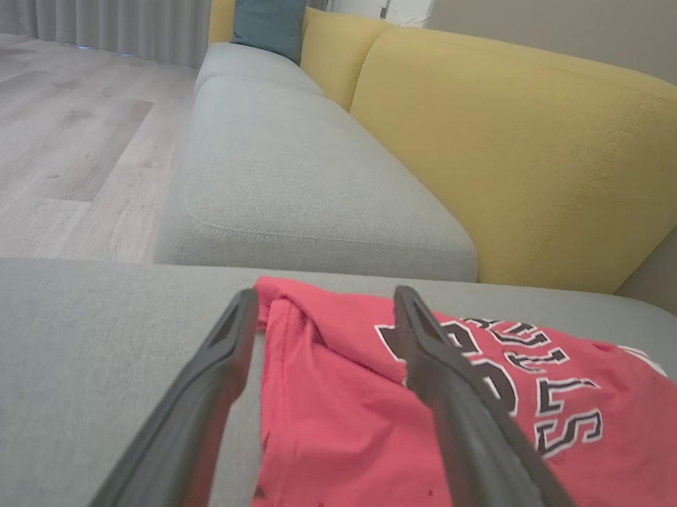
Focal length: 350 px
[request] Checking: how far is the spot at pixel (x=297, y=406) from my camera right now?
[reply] 22.0cm
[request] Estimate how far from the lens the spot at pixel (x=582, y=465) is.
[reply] 23.9cm
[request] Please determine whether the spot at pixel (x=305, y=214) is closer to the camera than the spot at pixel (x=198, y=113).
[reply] yes
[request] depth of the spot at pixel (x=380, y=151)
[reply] 95.3cm
